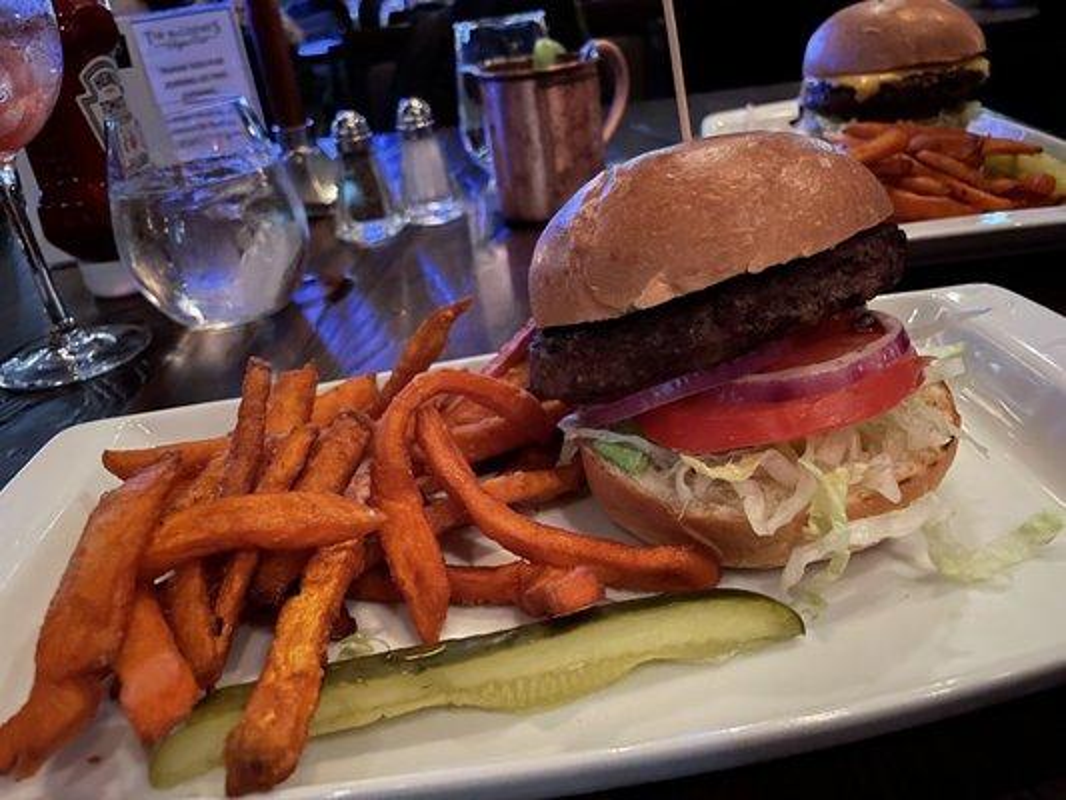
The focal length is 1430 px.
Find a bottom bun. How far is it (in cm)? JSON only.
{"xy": [733, 521], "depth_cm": 36.4}
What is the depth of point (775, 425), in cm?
36.7
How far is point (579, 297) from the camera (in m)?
0.379
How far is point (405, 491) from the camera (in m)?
0.374
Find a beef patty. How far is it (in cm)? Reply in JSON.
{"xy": [711, 321], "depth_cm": 36.8}
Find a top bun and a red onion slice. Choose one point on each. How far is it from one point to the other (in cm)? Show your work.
Top bun: at (695, 221), depth ≈ 36.8 cm
Red onion slice: at (755, 381), depth ≈ 37.3 cm
Gap in the image plane ≈ 4.4 cm
Depth gap = 37.3 − 36.8 = 0.5 cm
Distance = √(gap in the image plane² + depth gap²) = √(4.4² + 0.5²) = 4.4 cm
